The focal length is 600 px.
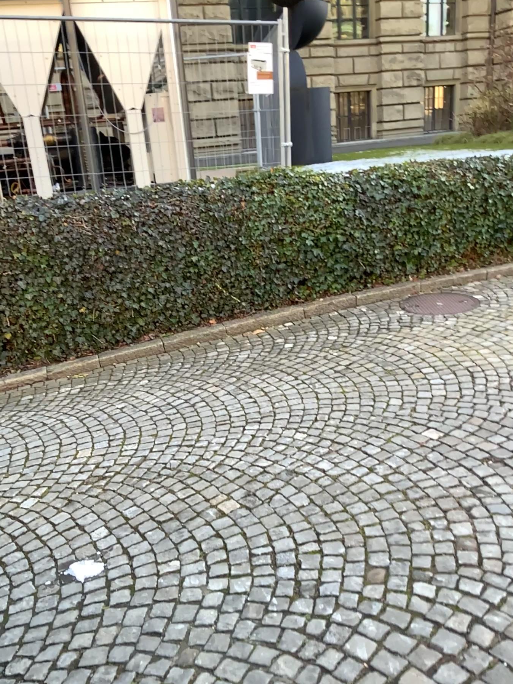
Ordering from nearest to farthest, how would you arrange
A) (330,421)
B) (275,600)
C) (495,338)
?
(275,600)
(330,421)
(495,338)

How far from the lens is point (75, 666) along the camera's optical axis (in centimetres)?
221

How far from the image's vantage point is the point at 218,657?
7.04 feet

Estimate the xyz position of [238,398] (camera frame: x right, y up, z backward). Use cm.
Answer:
(-13, -42, -453)

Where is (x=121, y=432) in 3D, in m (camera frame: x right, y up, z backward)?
(-0.95, -0.63, -4.24)

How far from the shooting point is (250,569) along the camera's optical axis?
2.61m

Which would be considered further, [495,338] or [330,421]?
[495,338]

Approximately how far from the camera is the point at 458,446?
11.3 ft

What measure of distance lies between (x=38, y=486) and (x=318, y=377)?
216cm

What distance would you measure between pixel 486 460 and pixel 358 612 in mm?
1357

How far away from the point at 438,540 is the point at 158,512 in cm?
142

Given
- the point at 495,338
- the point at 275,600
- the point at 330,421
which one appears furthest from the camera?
the point at 495,338

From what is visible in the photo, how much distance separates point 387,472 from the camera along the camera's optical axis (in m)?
3.27

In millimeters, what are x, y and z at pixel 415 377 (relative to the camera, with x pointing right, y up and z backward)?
(1187, -270, -4489)

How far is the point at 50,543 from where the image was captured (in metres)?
3.04

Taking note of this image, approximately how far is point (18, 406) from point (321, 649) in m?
3.63

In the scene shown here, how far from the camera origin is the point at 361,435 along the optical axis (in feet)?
12.3

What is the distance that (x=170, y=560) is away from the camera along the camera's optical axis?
2.76 meters

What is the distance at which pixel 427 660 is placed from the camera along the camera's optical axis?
2017 mm

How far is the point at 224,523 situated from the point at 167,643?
31.5 inches

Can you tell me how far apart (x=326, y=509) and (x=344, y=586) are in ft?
1.96

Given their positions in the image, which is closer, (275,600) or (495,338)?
(275,600)
